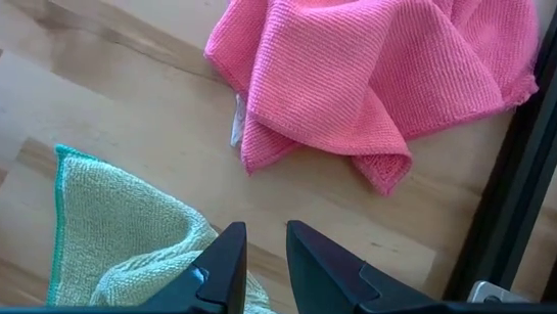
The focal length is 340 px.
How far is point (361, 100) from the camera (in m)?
0.184
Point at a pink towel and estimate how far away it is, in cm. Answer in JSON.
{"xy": [367, 72], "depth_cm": 17.7}
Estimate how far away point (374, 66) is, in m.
0.196
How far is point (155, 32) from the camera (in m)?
0.221
